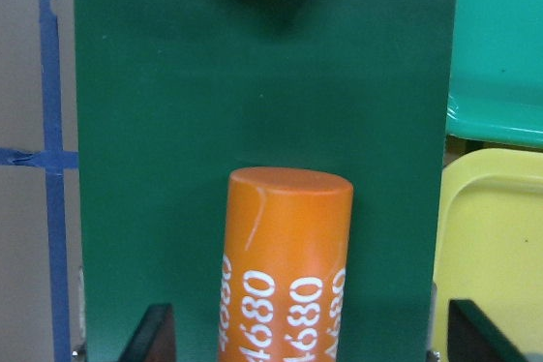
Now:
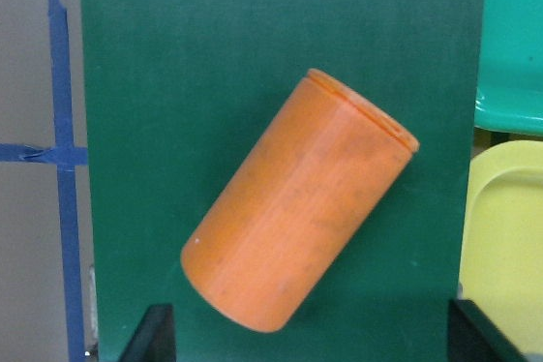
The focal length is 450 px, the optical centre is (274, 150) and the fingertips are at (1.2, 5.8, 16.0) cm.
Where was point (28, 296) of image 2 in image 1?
[15, 298]
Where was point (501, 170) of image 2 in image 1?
[476, 177]
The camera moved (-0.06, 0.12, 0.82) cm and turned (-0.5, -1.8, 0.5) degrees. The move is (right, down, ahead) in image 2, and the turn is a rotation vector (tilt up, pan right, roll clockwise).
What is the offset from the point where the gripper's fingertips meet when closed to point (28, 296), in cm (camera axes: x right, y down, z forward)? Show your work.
Match in image 1: (15, 298)
Lens distortion: small
Corrected for the turn = (15, 298) rotated by (0.5, 1.8, -0.5) degrees = (35, 293)
Disparity in x = 35 - 28 = 7 px, too small to triangulate
Depth by eye ≈ 26.3 cm
Right of the camera = (x - centre x) * depth / focal length = (28 - 274) * 26.3 / 450 = -14.4 cm
Down from the camera = (y - centre y) * depth / focal length = (296 - 150) * 26.3 / 450 = 8.5 cm
From the fingertips = (right, down, depth) - fingertips = (-14.4, 8.5, 26.3) - (1.2, 5.8, 16.0) = (-15.6, 2.7, 10.3) cm
If I closed now, would that point be between the fingertips? no
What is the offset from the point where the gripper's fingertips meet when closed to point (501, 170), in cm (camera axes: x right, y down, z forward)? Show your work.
Match in image 1: (476, 177)
Lens distortion: small
Corrected for the turn = (476, 177) rotated by (0.5, 1.8, -0.5) degrees = (493, 172)
Disparity in x = 493 - 501 = -8 px, too small to triangulate
Depth by eye ≈ 21.6 cm
Right of the camera = (x - centre x) * depth / focal length = (501 - 274) * 21.6 / 450 = 10.9 cm
Down from the camera = (y - centre y) * depth / focal length = (170 - 150) * 21.6 / 450 = 1.0 cm
From the fingertips = (right, down, depth) - fingertips = (10.9, 1.0, 21.6) - (1.2, 5.8, 16.0) = (9.7, -4.8, 5.6) cm
If I closed now, would that point be between the fingertips? no
